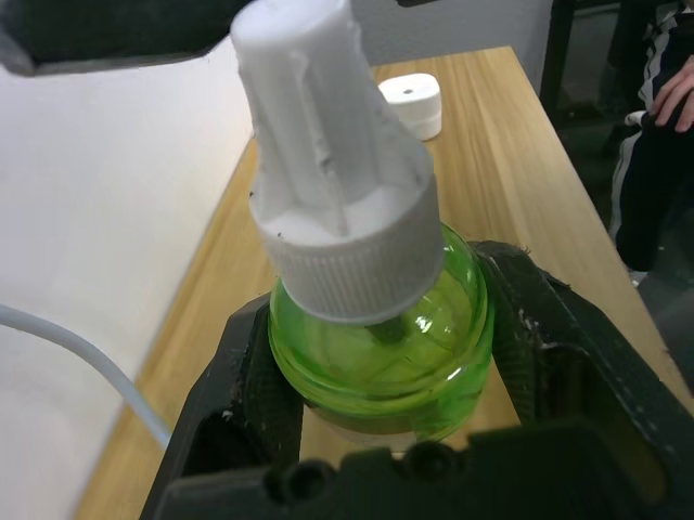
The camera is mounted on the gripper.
Operator: How big is the depth gap between point x=251, y=275 and point x=286, y=464?
Robot: Point x=251, y=275 sits 248mm further back.
Operator: Say how much deeper point x=620, y=211 sits than point x=510, y=229.
Robot: Depth difference is 610mm.
Operator: Depth to point x=640, y=304, please.
Robot: 226mm.
Operator: What's the distance to point x=648, y=371 from the camera position?
Robot: Roughly 62mm from the viewpoint.
